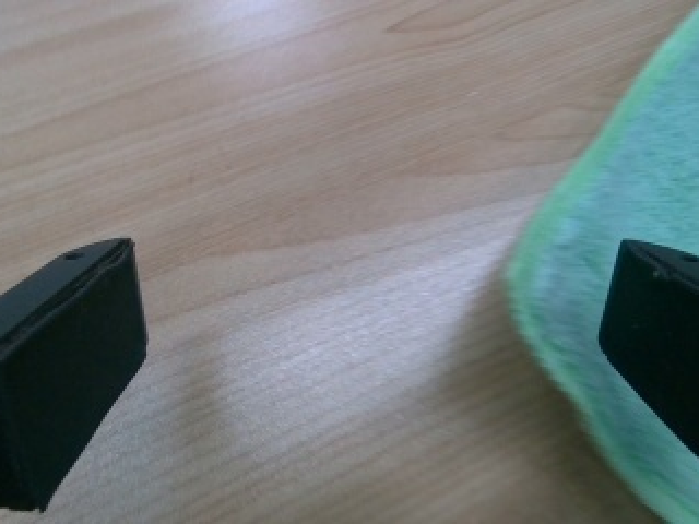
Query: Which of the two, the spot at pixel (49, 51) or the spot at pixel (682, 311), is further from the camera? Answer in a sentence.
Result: The more distant is the spot at pixel (49, 51).
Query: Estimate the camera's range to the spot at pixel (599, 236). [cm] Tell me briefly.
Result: Close to 11.7 cm.
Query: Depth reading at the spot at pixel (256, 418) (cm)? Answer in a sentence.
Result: That's 11.0 cm.
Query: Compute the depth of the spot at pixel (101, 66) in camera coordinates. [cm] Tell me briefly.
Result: Depth: 15.4 cm.
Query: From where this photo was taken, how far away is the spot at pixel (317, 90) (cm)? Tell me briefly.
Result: Maybe 15.2 cm.
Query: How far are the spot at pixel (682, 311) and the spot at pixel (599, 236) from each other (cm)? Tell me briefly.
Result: 4.7 cm
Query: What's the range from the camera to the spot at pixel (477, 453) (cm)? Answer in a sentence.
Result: It's roughly 10.8 cm from the lens.
